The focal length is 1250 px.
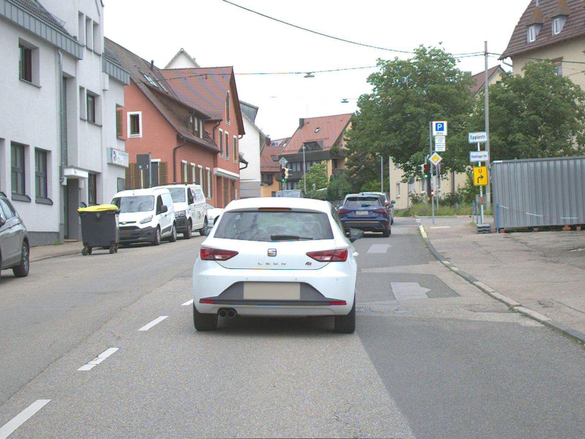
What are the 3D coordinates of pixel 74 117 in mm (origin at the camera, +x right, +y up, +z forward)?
(-7511, 3478, 43061)

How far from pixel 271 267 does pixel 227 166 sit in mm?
61489

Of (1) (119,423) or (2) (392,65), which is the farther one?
(2) (392,65)

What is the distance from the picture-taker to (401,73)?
79.8 metres

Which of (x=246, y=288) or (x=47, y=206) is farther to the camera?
(x=47, y=206)

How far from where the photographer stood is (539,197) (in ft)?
125

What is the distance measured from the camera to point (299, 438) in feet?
25.5

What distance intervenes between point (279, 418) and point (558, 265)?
1636cm

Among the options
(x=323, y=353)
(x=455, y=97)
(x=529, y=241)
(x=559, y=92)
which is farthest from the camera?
(x=455, y=97)

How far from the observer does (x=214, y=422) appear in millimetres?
8208

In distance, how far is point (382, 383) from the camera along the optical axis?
32.9 ft

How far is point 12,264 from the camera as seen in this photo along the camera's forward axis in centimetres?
2199

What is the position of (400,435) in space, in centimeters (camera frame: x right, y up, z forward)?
(69, -137, 800)

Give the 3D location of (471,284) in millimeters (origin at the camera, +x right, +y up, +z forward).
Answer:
(2978, -1062, 20795)

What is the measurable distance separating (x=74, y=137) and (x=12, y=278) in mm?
19980

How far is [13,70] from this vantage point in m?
37.3

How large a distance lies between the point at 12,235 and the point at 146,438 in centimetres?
1484

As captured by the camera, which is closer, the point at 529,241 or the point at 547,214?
the point at 529,241

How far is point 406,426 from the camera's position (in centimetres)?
846

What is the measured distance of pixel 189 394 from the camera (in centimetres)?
937

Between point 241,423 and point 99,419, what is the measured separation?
969mm

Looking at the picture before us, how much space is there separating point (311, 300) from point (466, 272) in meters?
11.4

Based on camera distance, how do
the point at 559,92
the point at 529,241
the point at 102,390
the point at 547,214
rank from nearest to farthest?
1. the point at 102,390
2. the point at 529,241
3. the point at 547,214
4. the point at 559,92
